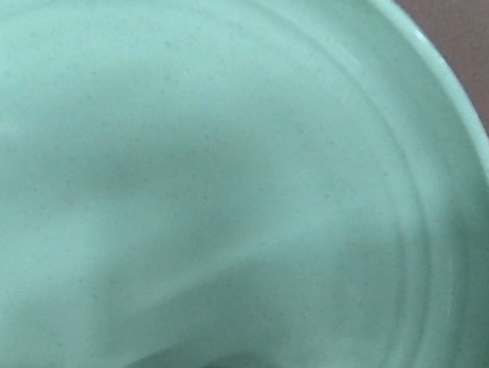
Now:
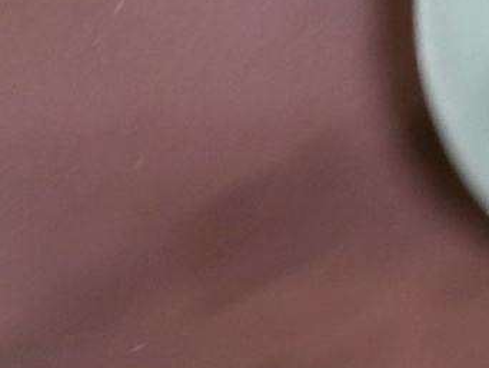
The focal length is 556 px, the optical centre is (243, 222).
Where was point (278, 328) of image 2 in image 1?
out of view
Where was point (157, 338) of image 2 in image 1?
out of view
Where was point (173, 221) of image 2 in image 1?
out of view
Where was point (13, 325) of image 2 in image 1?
out of view
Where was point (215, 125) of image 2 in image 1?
out of view
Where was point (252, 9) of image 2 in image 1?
out of view
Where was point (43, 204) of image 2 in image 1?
out of view
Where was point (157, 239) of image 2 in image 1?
out of view
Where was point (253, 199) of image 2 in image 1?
out of view
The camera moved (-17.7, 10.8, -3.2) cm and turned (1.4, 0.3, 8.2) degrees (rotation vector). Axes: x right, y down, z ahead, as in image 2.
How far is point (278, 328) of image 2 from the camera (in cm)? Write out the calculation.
Match in image 1: out of view, so can't triangulate
Depth by eye ≈ 21.7 cm
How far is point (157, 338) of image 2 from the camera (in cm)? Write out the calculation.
Match in image 1: out of view, so can't triangulate
Depth by eye ≈ 21.5 cm
